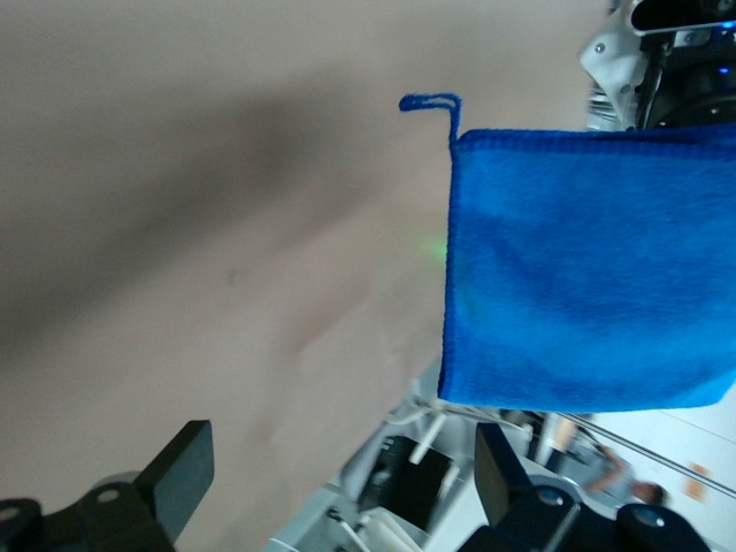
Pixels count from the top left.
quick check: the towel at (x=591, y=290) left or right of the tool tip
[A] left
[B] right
B
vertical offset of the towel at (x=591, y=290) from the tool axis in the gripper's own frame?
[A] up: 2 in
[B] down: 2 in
A
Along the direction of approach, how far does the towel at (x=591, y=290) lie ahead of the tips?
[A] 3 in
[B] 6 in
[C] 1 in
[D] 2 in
A
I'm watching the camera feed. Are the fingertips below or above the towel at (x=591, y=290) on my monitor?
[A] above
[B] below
B
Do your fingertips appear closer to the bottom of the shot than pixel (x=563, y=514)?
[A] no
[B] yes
A
